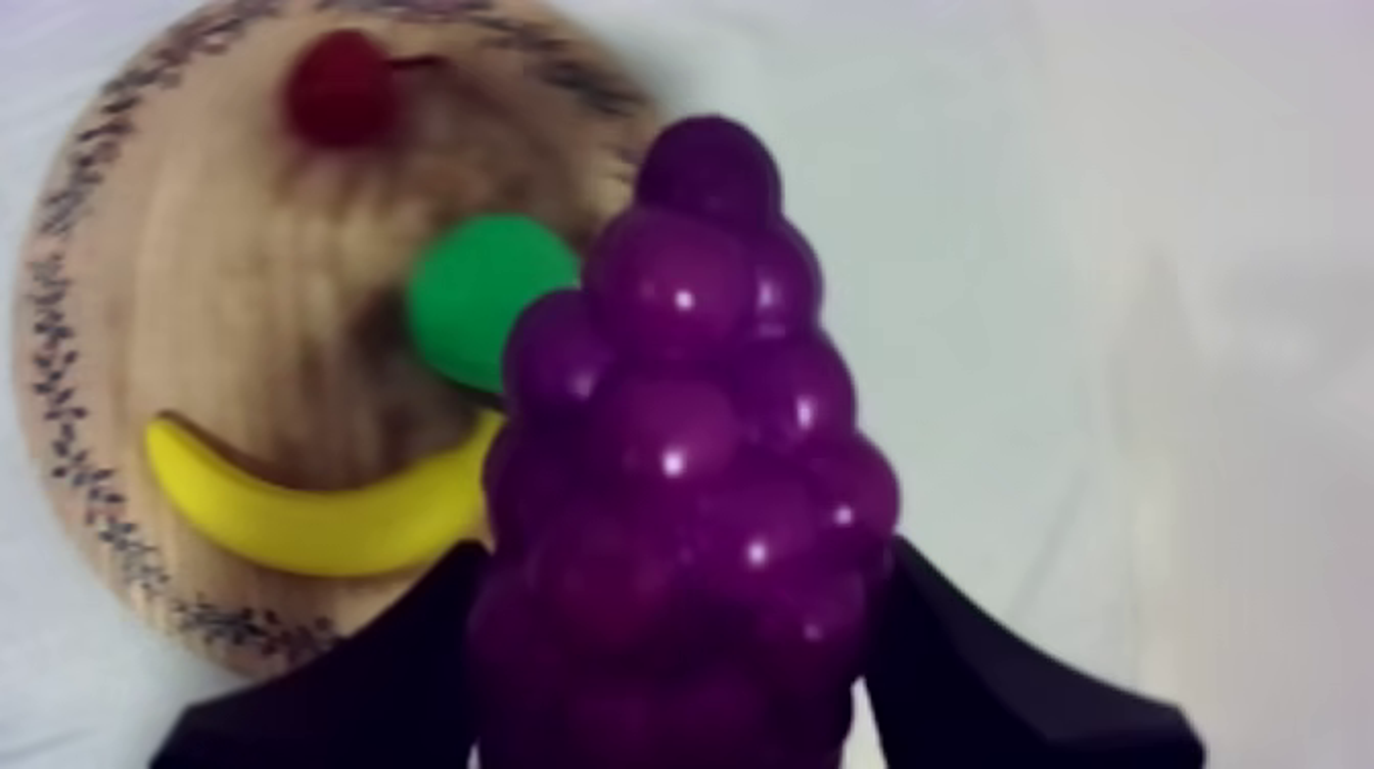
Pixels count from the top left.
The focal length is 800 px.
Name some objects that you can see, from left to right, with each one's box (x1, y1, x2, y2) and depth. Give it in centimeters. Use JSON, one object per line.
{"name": "round wooden board", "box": [14, 0, 656, 677], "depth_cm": 26.4}
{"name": "yellow banana", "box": [145, 411, 503, 577], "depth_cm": 28.0}
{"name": "red cherry", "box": [284, 29, 399, 149], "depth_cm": 24.9}
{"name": "green round fruit", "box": [407, 215, 579, 395], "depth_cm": 26.3}

